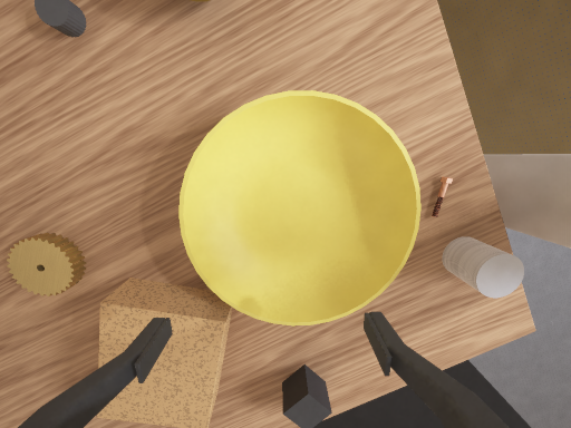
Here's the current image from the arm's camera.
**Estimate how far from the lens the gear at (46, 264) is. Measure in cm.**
20.1

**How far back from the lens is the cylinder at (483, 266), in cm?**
18.4

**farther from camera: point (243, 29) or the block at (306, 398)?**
block at (306, 398)

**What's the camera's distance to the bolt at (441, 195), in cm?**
20.5

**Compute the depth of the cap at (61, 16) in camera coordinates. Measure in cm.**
15.9

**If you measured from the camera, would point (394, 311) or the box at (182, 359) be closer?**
box at (182, 359)

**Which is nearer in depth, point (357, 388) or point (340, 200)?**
point (340, 200)

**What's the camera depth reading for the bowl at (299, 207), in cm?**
20.6

